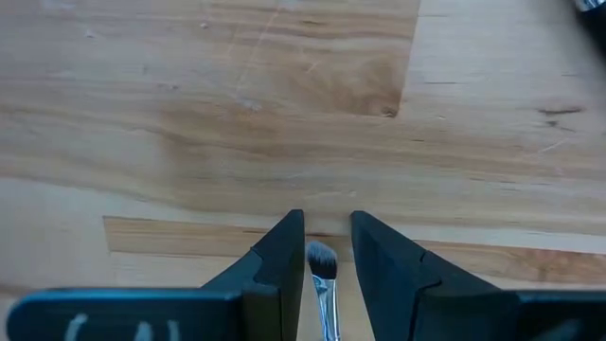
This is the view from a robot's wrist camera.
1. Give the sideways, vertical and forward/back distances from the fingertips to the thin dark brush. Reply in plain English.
Relative to the gripper's fingertips, the thin dark brush is positioned 0.5 cm left, 1.1 cm down and 0.0 cm back.
